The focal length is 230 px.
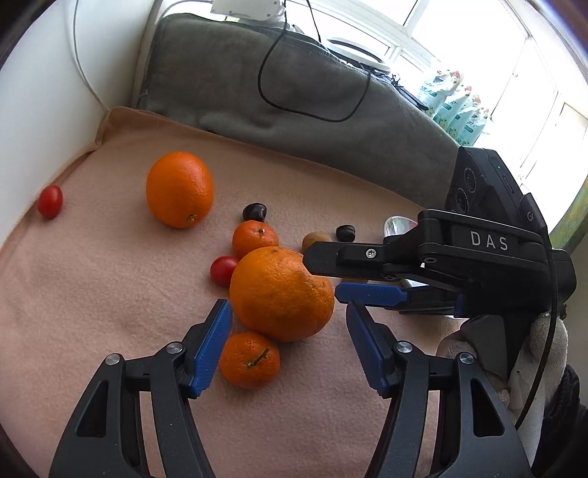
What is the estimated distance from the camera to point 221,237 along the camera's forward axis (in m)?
0.20

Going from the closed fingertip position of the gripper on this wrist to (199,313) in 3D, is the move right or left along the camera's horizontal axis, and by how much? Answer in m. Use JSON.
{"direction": "left", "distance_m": 0.063}

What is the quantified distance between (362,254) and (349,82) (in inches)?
11.70

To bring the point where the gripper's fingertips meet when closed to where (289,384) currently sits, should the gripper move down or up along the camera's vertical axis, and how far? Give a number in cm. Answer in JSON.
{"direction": "down", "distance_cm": 6.0}

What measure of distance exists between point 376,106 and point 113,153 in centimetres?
39.0

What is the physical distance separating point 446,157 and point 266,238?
1.364 ft

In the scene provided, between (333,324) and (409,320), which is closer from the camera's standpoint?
(333,324)

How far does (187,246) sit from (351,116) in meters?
0.29

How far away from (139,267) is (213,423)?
12.3cm

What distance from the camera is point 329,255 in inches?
4.64

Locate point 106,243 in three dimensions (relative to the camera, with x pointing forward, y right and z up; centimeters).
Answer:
(14.4, -15.4, 0.1)

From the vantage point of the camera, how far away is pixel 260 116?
298mm

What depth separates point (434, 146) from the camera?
1.104 feet

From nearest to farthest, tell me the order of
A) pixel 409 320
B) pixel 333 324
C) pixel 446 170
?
1. pixel 333 324
2. pixel 409 320
3. pixel 446 170

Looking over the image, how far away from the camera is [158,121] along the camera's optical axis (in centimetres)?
25.5

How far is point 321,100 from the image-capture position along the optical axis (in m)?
0.28

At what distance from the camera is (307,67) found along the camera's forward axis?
9.47 inches

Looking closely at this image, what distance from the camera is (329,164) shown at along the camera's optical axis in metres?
0.36

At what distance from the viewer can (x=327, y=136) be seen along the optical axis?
31.3 centimetres

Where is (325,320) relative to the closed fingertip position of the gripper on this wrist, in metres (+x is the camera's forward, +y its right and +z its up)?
(0.004, 0.023, -0.012)

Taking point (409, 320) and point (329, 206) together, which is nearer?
point (409, 320)

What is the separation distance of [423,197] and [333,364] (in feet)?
1.43

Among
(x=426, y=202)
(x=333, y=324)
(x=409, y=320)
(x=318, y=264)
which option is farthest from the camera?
(x=426, y=202)

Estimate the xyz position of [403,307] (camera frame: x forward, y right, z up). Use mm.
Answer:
(163, 93, -51)

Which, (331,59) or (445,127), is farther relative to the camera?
(445,127)

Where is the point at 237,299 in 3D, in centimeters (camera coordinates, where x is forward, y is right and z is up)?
(12.9, -3.1, -3.2)

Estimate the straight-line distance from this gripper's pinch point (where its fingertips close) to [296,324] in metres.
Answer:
0.01
